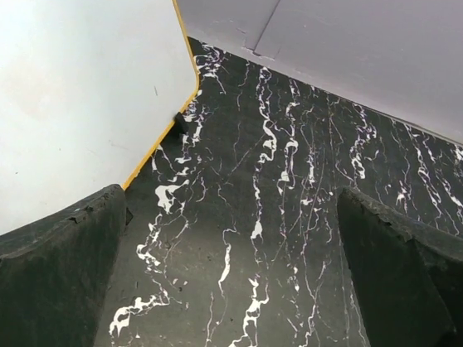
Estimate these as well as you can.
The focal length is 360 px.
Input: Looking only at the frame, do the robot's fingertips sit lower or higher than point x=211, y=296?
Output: In the frame, the robot's fingertips appear higher than point x=211, y=296.
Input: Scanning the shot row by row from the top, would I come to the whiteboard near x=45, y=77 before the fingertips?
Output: Yes.
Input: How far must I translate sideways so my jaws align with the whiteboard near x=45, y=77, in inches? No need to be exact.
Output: 6 in to the left, more or less.
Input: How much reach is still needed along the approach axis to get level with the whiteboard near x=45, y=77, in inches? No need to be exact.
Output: 6 in or so.
